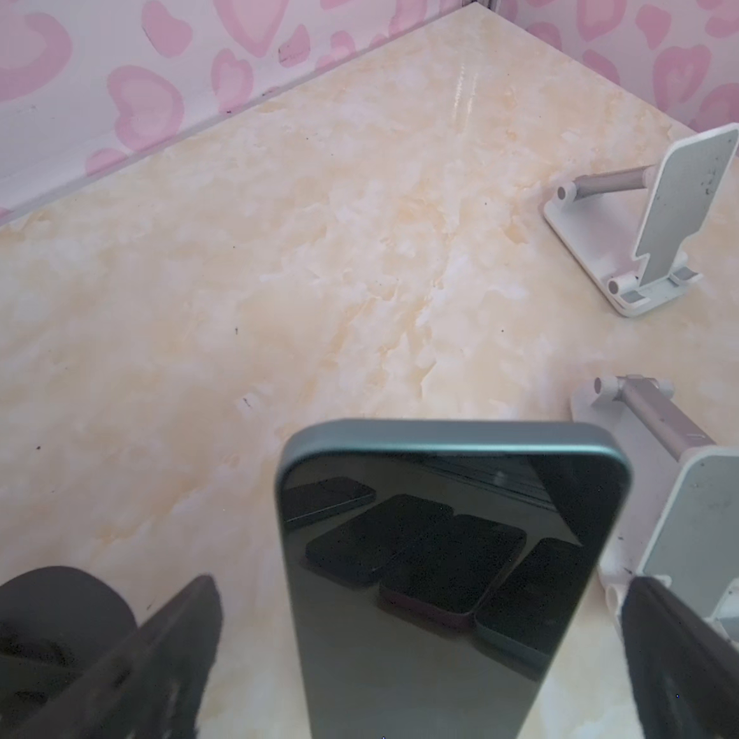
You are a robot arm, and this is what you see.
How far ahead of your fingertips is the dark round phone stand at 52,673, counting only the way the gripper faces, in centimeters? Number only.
2.6
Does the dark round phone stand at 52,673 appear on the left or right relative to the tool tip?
left
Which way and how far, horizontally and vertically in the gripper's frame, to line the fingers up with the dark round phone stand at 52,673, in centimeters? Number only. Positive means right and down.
-12.6, 7.0
